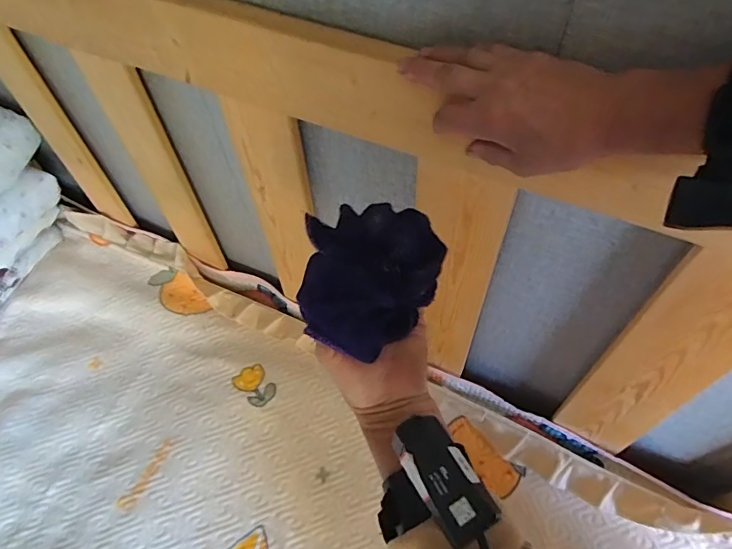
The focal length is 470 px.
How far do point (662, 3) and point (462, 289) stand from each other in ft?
1.14

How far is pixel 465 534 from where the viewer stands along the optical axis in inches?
10.08

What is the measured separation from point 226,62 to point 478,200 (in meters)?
0.28

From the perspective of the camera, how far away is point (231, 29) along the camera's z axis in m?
0.43

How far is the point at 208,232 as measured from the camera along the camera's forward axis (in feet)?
2.74

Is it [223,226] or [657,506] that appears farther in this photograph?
[223,226]

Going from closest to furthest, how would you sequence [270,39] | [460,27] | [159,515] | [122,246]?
[460,27], [270,39], [159,515], [122,246]

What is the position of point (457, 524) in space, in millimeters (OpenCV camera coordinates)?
(50, 136, 255)

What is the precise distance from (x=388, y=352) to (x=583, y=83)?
227 millimetres

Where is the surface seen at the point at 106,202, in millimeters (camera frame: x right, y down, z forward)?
(-528, -147, 955)

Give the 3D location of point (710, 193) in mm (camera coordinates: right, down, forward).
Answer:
(206, -49, 281)

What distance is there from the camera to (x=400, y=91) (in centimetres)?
39.4

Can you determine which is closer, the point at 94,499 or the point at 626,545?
the point at 626,545

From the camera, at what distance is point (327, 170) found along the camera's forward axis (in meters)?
0.57

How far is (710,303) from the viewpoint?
41.4cm

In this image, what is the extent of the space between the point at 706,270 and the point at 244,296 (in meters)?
0.71

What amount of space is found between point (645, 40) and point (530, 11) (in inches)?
3.08

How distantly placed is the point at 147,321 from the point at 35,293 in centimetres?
26.2

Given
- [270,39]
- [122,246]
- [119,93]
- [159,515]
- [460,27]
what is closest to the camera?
[460,27]

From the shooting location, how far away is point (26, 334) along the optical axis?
912 millimetres

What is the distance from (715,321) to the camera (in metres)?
0.42

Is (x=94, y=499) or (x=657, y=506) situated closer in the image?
(x=657, y=506)

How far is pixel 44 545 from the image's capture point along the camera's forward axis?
709mm
